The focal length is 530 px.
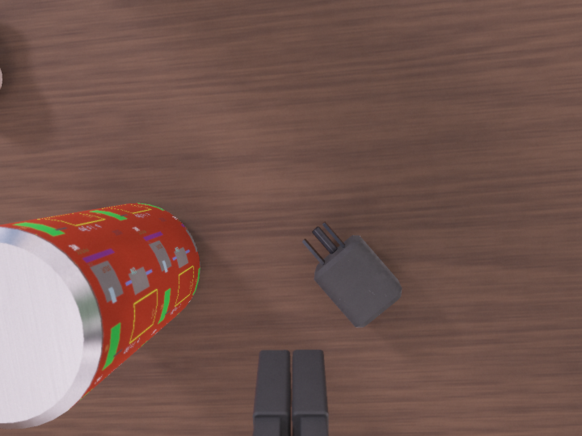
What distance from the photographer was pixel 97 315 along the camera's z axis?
0.545 ft

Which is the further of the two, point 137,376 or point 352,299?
point 137,376

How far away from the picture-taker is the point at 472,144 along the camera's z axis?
0.866 ft

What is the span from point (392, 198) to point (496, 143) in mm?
57

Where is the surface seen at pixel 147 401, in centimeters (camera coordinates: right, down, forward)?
(-7.9, 10.1, 29.4)

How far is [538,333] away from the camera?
0.27 meters

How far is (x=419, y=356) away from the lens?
0.28 meters

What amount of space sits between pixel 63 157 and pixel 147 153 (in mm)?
47

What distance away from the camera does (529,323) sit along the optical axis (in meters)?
0.27

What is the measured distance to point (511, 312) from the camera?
27.0 centimetres

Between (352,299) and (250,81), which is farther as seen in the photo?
(250,81)

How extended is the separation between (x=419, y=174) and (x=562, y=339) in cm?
10.9

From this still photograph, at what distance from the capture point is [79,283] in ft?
0.54

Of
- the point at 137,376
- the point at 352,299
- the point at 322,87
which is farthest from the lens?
the point at 137,376

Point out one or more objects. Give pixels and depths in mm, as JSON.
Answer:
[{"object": "can", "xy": [84, 301], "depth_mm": 164}, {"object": "charger", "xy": [354, 277], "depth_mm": 246}]

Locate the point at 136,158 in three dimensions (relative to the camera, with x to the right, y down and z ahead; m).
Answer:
(-0.082, -0.031, 0.282)

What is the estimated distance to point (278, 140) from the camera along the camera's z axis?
0.898 feet

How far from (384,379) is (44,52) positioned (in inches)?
9.76
